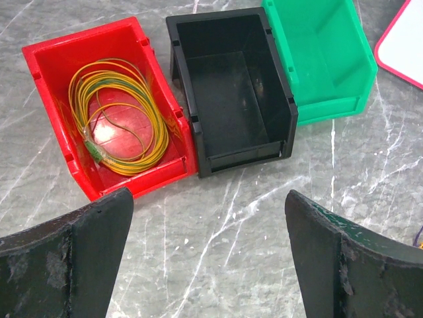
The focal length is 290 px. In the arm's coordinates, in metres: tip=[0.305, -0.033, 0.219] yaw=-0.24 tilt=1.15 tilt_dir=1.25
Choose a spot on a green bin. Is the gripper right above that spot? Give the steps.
Green bin: pixel (330, 109)
Where the gripper would land: (180, 217)
Offset right in the image ~ 0.186 m
Offset up in the image ~ 0.141 m
Image right, in the arm's axes = (cos(yaw), sin(yaw)) = (cos(-0.24), sin(-0.24)) = (0.971, -0.238)
Image up, in the arm's axes = (-sin(yaw), cos(yaw)) = (0.238, 0.971)
Move = offset right * image right + offset up * image up = 0.186 * (0.971, -0.238) + 0.141 * (0.238, 0.971) = (0.214, 0.093) m
Target = tip + move = (0.305, -0.033) + (0.214, 0.093) = (0.519, 0.060) m
Distance to move = sqrt(0.214**2 + 0.093**2) = 0.233 m
Lined up (within 0.02 m)? 0.233 >= 0.02, so no
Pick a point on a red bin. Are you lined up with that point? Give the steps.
Red bin: pixel (82, 36)
Where the gripper would land: (180, 217)
Offset right in the image ~ -0.116 m
Offset up in the image ~ 0.176 m
Image right, in the arm's axes = (cos(yaw), sin(yaw)) = (cos(-0.24), sin(-0.24)) = (0.971, -0.238)
Image up, in the arm's axes = (-sin(yaw), cos(yaw)) = (0.238, 0.971)
Move = offset right * image right + offset up * image up = -0.116 * (0.971, -0.238) + 0.176 * (0.238, 0.971) = (-0.071, 0.199) m
Target = tip + move = (0.305, -0.033) + (-0.071, 0.199) = (0.234, 0.166) m
Distance to move = sqrt((-0.071)**2 + 0.199**2) = 0.211 m
Lined up (within 0.02 m)? 0.211 >= 0.02, so no
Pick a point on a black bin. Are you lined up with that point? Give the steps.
Black bin: pixel (217, 16)
Where the gripper would land: (180, 217)
Offset right in the image ~ 0.026 m
Offset up in the image ~ 0.223 m
Image right, in the arm's axes = (cos(yaw), sin(yaw)) = (cos(-0.24), sin(-0.24)) = (0.971, -0.238)
Image up, in the arm's axes = (-sin(yaw), cos(yaw)) = (0.238, 0.971)
Move = offset right * image right + offset up * image up = 0.026 * (0.971, -0.238) + 0.223 * (0.238, 0.971) = (0.078, 0.210) m
Target = tip + move = (0.305, -0.033) + (0.078, 0.210) = (0.383, 0.177) m
Distance to move = sqrt(0.078**2 + 0.210**2) = 0.224 m
Lined up (within 0.02 m)? 0.224 >= 0.02, so no
